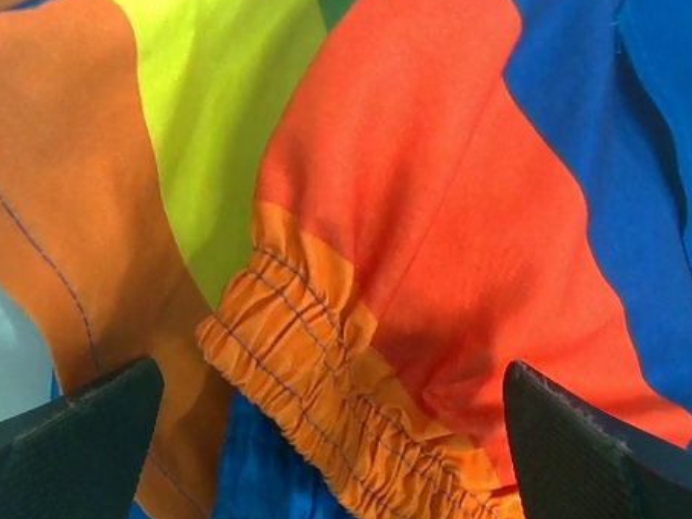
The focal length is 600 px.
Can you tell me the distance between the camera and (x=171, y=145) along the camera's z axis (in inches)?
5.51

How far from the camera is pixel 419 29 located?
139 mm

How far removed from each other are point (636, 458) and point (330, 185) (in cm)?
7.8

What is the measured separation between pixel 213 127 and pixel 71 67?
3.7 centimetres

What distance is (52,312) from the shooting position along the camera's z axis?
4.56 inches

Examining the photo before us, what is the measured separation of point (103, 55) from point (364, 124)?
5.5 cm

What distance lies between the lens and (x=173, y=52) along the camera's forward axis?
138mm

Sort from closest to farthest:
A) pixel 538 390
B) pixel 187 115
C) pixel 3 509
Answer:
pixel 3 509 < pixel 538 390 < pixel 187 115

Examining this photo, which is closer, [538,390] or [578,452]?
[578,452]

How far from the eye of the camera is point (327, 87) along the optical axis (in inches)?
5.22

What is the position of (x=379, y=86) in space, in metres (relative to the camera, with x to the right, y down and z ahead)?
(0.007, -0.038, 0.135)

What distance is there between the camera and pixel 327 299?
0.130 meters

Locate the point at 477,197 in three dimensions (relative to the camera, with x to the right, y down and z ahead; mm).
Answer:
(35, -16, 160)

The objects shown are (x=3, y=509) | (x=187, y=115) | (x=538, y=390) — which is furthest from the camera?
(x=187, y=115)

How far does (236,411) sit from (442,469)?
0.058 m

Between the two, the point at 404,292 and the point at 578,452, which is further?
the point at 404,292

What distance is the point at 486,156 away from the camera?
16.1 centimetres

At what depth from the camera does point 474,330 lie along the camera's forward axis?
160 millimetres

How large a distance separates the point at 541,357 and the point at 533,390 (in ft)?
0.175

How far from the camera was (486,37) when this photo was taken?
0.482ft

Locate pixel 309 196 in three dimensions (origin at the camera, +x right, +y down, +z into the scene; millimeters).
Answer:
(-8, -13, 130)

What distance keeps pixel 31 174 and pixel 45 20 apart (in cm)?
2.9

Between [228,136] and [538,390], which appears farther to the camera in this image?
[228,136]
